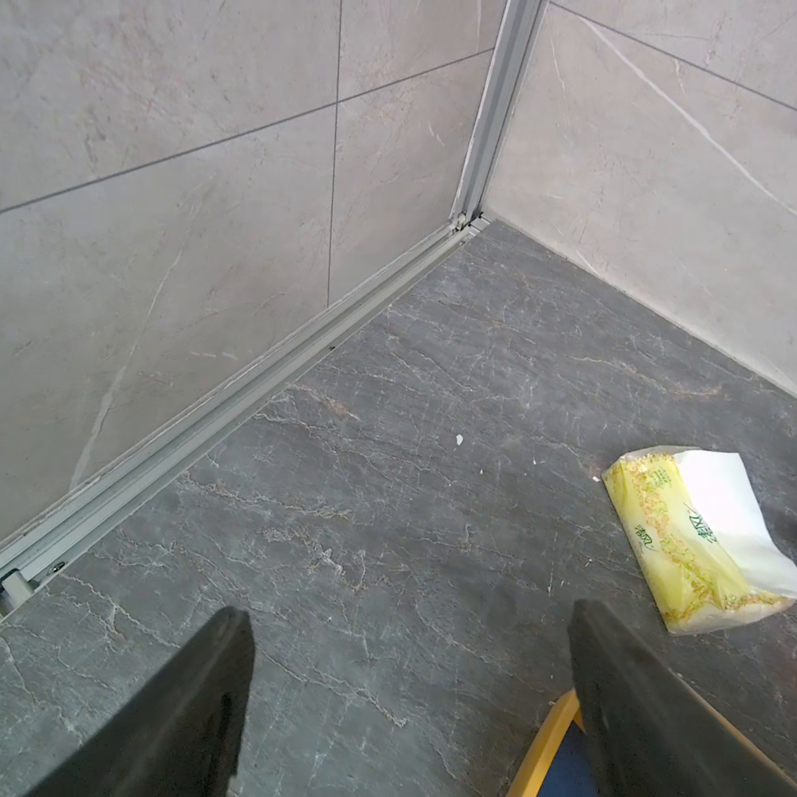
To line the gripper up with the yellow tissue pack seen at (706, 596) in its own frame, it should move 21.1 cm right and 18.5 cm down.
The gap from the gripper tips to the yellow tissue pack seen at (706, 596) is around 32.2 cm.
